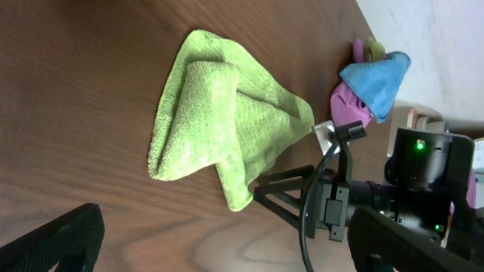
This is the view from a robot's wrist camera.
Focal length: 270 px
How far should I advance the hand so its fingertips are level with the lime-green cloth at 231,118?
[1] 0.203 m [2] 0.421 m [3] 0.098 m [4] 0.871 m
[1] 0.203 m
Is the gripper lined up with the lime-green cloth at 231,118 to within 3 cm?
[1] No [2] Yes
[1] No
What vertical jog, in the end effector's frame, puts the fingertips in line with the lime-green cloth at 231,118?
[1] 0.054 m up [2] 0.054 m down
[2] 0.054 m down
